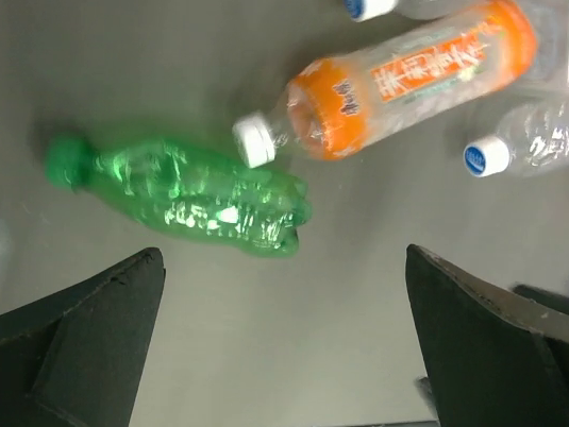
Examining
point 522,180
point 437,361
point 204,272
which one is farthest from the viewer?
point 522,180

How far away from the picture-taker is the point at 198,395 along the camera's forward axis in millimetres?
367

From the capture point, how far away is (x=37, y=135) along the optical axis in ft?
0.817

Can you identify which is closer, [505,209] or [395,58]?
[395,58]

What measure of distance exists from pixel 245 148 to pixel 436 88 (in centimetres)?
13.0

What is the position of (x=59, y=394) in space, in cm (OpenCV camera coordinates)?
(-4.5, 3.6, 8.3)

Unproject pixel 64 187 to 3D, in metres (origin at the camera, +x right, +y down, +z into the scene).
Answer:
(-0.131, -0.015, 0.243)

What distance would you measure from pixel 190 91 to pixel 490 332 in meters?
0.238

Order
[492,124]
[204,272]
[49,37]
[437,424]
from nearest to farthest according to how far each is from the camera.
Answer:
[49,37] → [204,272] → [492,124] → [437,424]

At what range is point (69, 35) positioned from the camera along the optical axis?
0.775ft

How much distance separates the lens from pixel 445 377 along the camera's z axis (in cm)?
11.3

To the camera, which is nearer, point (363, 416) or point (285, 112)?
point (285, 112)

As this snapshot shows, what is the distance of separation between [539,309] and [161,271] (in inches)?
4.53

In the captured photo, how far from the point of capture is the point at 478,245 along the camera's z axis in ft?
1.402

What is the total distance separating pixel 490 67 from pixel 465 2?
0.154 feet

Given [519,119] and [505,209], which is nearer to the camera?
[519,119]

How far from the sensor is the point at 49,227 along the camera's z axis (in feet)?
0.889

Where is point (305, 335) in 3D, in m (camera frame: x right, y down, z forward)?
(0.020, 0.112, 0.386)

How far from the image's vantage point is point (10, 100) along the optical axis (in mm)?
237

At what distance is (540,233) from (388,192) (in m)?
0.218

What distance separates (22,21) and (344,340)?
357 millimetres

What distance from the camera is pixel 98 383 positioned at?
0.328 ft

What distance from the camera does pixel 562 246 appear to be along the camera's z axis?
0.480m
